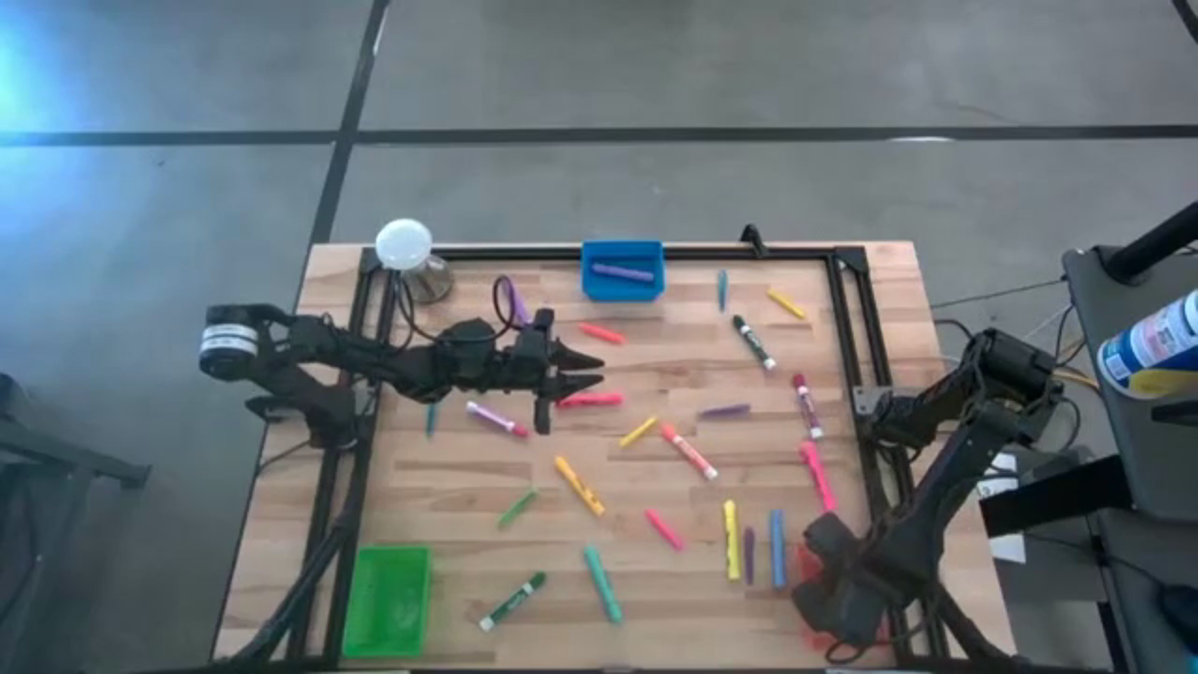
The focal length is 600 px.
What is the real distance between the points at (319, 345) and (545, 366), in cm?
30.0
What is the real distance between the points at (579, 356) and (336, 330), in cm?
33.0
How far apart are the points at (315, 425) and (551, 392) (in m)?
0.366
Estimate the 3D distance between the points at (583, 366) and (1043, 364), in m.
0.565
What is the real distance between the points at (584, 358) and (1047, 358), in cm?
56.2
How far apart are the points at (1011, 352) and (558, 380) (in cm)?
54.5
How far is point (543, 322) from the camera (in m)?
0.884
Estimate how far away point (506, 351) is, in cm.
85.6
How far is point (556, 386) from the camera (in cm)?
83.0
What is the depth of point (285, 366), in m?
0.708
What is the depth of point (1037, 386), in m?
0.652
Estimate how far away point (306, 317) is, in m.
0.714
